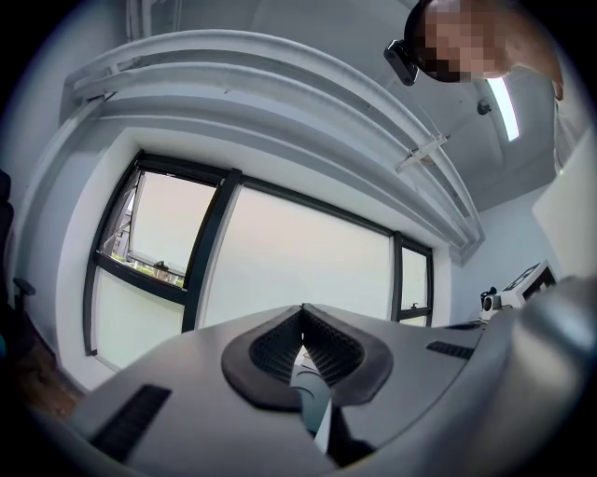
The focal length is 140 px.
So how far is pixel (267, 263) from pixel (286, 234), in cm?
25.1
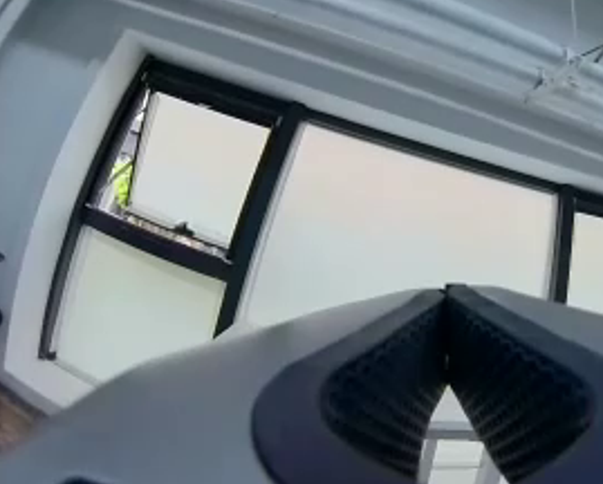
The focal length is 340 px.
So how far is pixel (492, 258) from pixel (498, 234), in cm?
14.7
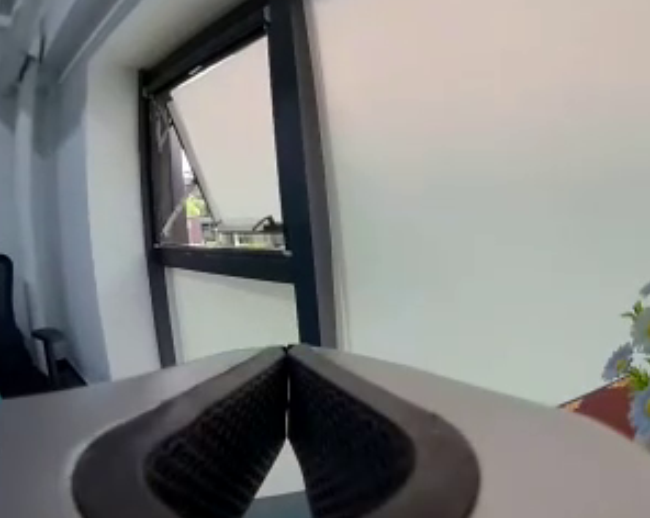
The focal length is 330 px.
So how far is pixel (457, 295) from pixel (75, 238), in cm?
160.9
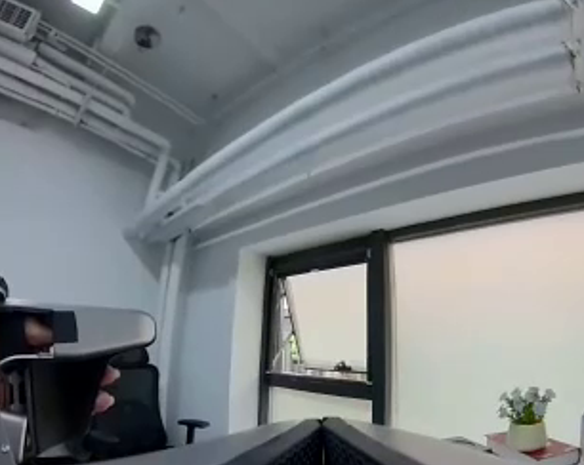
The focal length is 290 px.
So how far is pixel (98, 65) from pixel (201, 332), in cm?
241.4
